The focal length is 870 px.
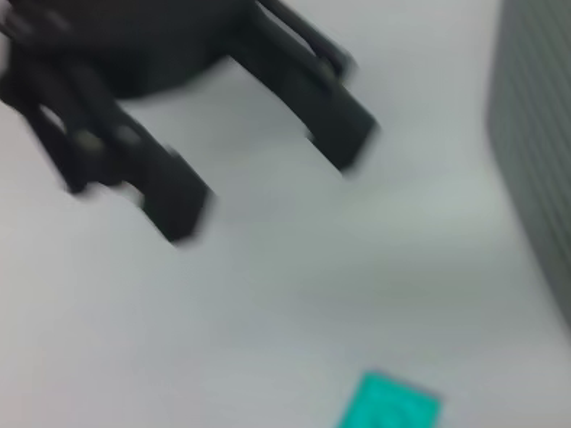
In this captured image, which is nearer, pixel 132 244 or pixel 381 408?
pixel 381 408

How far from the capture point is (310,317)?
35.8 cm

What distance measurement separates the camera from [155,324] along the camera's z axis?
1.190ft

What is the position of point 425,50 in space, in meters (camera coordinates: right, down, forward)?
(0.072, -0.084, 0.452)

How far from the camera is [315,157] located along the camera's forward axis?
413 millimetres

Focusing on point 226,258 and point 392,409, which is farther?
point 226,258

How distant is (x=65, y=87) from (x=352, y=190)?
178mm

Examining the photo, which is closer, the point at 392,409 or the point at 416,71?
the point at 392,409

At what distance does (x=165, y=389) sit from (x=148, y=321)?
33 mm

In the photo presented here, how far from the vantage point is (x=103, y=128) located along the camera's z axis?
0.794 feet

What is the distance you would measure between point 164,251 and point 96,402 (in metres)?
0.074

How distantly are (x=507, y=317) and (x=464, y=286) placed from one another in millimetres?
22

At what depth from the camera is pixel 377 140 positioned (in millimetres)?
417

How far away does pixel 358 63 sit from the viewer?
0.451 m

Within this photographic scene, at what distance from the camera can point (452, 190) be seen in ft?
1.288

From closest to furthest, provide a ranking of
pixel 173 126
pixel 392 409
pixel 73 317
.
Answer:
pixel 392 409 → pixel 73 317 → pixel 173 126

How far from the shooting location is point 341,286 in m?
0.366

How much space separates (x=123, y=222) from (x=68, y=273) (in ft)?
0.111

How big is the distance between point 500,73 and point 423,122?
74 millimetres

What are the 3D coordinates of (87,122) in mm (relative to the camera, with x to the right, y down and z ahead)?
(-54, -25, 244)

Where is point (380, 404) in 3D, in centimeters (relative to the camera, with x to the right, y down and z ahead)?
(3.5, 7.0, 32.1)

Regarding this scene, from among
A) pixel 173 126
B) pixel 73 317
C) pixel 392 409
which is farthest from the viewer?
pixel 173 126

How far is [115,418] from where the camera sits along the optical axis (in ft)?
1.108
